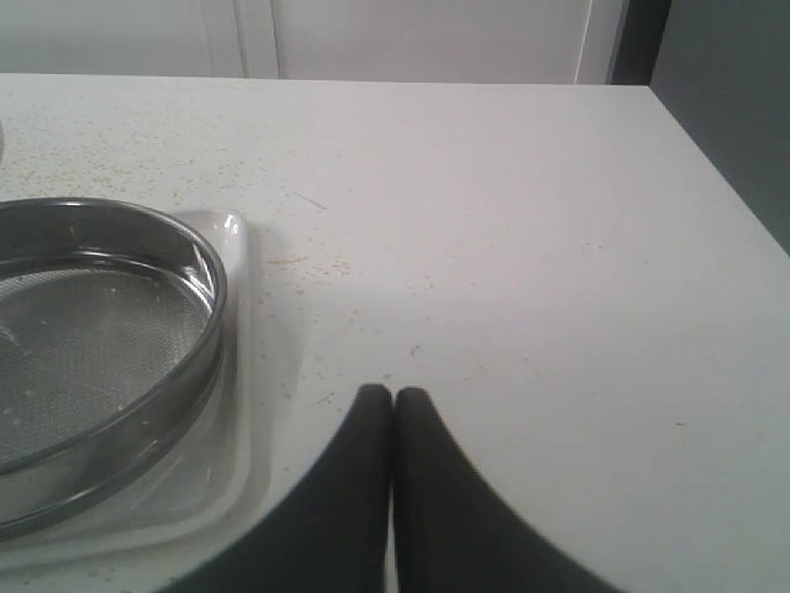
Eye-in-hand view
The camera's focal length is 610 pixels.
### How far across, left or right, is the tray near (241, 372) from the jaws? In inches, please. Digits only. Positive means right.
-3.2

### How far are the tips of the gripper jaws from the sieve near (111, 334)? In inches, please. Digits only.
11.5

### Distance the end effector must still advance to draw even with the tray near (241, 372)? In inches, please. Digits only.
7.8

